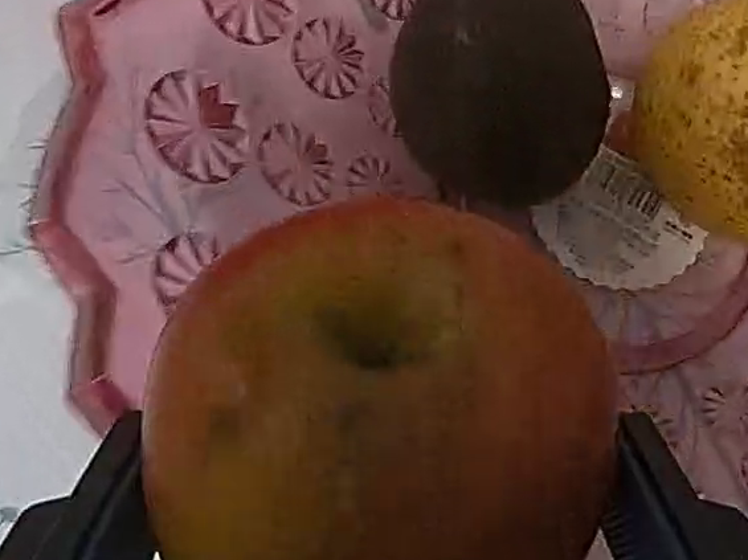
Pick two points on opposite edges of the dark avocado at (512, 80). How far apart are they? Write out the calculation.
Physical size ~ 5.7 cm
Opposite edges: (396, 36), (609, 117)
Apparent size = sqrt((609 - 396)**2 + (117 - 36)**2) = 228 px
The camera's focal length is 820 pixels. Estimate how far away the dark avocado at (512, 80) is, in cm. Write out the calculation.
Depth = focal length * physical size / apparent size = 820 * 5.7 / 228 = 20.5 cm
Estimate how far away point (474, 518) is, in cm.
8.0
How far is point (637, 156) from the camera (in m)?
0.207
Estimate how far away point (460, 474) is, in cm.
8.1
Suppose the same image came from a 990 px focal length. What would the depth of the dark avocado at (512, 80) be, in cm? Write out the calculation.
Depth = focal length * physical size / apparent size = 990 * 5.7 / 228 = 24.8 cm
